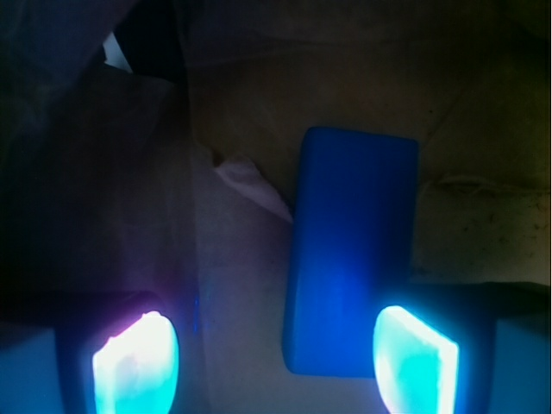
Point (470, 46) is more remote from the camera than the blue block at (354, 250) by 2.1 cm.
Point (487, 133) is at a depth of 9.0 cm.
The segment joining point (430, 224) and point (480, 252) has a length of 1.8 cm.
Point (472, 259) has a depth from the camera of 8.8 cm.
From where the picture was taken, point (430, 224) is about 9.2 cm away.
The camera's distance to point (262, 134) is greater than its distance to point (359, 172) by 2.1 cm.
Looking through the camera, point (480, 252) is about 8.8 cm away.
